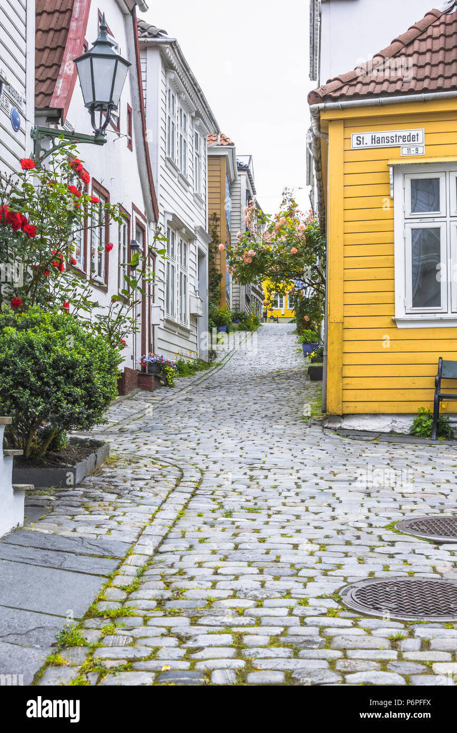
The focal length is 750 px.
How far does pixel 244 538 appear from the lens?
5484 mm

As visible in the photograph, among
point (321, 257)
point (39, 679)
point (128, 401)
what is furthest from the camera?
point (321, 257)

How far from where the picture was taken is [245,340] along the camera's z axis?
2986 centimetres

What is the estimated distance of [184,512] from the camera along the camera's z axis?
6293mm

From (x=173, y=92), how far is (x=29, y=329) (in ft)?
45.1

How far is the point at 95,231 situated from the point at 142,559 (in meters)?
8.90

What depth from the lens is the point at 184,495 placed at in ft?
22.5

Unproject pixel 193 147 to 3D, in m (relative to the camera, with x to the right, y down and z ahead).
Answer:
(-0.99, -6.12, 21.02)

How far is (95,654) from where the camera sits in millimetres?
3414

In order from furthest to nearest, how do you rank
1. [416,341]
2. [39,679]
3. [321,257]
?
[321,257] → [416,341] → [39,679]

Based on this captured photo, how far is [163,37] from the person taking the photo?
54.1 feet

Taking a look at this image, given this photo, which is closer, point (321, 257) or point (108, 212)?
point (108, 212)

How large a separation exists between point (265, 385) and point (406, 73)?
747 cm

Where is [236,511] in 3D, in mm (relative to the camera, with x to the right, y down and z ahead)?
(67, 1220, 6328)

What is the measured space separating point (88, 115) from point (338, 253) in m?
4.95

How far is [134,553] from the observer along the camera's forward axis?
505cm

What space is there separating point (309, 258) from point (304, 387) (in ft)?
10.6

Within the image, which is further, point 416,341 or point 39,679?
point 416,341

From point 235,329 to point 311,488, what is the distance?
25878mm

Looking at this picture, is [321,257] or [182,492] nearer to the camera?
[182,492]

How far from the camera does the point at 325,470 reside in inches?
314

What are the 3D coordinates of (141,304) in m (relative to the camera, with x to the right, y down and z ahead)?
(-1.80, -1.27, 15.42)

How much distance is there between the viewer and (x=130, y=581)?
4531 millimetres
